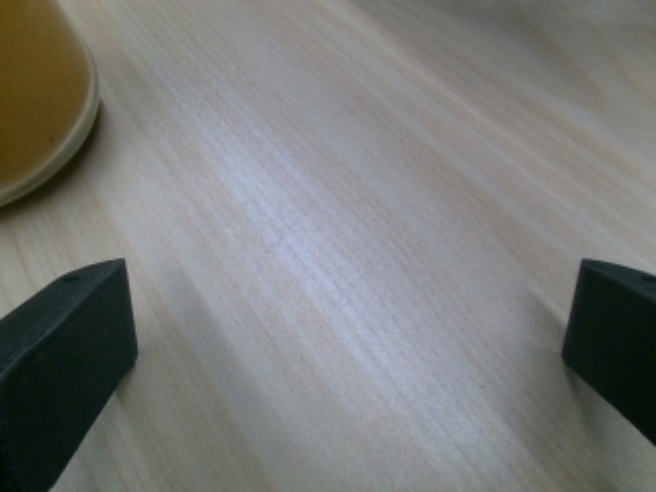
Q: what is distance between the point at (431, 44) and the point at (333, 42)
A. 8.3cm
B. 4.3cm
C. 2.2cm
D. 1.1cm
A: B
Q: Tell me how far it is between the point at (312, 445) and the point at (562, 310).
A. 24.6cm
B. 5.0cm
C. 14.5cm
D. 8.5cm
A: D
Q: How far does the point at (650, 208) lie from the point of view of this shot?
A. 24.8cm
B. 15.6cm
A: B
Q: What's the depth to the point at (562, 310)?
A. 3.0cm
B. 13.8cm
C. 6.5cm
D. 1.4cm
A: B
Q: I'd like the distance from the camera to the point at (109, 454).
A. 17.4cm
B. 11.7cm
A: B
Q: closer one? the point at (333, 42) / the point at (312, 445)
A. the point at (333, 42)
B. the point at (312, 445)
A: B
